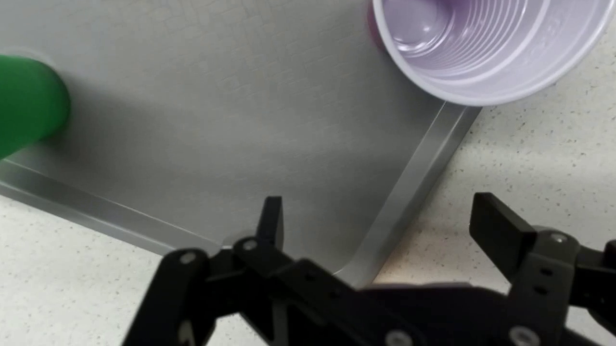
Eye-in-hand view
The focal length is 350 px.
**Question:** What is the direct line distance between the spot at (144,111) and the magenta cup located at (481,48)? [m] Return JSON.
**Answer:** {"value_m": 0.23}

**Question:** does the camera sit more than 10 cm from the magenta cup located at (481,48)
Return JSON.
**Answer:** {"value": true}

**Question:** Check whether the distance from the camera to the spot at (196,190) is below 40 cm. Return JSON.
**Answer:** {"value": true}

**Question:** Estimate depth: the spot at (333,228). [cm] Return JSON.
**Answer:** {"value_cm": 29}

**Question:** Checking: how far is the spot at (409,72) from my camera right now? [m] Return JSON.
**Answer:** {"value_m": 0.14}

